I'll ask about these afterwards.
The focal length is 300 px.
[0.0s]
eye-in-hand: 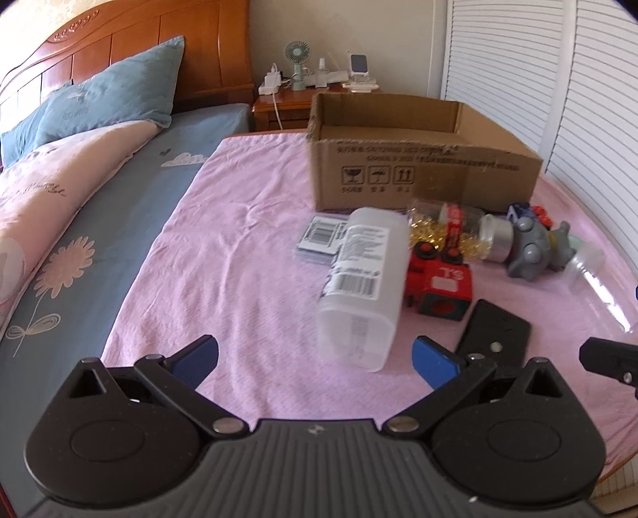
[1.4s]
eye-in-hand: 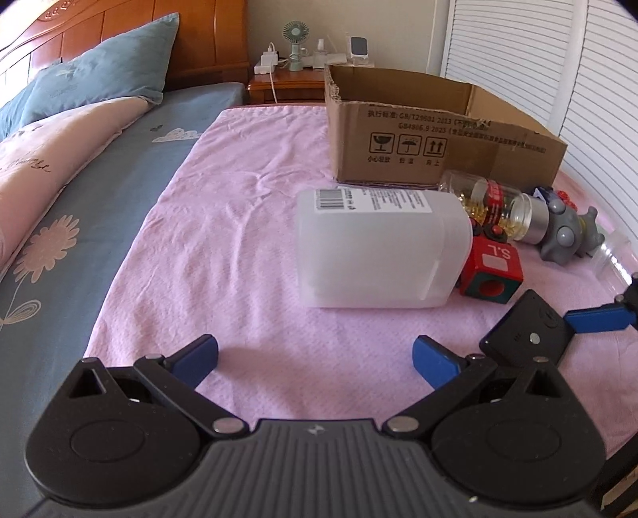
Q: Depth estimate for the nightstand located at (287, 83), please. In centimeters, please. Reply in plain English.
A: Around 78.2 centimeters.
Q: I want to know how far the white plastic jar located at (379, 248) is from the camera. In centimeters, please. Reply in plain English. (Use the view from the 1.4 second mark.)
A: It's 12.8 centimeters away.
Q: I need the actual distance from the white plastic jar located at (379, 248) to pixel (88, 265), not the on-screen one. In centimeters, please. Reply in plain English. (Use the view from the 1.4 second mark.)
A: Roughly 35.6 centimeters in a straight line.
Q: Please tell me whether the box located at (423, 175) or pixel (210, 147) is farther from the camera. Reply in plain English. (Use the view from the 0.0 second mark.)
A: Pixel (210, 147) is more distant.
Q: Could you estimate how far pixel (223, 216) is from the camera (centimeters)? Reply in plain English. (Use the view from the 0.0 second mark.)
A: That's 29.5 centimeters.
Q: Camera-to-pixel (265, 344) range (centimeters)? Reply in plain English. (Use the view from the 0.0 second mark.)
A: The depth is 19.0 centimeters.
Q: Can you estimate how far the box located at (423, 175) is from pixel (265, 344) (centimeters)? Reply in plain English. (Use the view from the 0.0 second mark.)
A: Roughly 20.2 centimeters.
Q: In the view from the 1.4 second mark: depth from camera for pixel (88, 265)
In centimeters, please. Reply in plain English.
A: 29.6 centimeters or so.
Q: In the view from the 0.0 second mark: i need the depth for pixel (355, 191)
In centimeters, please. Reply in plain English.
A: Approximately 26.9 centimeters.
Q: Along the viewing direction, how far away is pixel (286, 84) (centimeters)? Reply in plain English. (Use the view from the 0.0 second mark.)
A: Maybe 100.4 centimeters.
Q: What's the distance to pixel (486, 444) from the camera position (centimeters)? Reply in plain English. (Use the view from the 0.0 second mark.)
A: I'd say 4.7 centimeters.
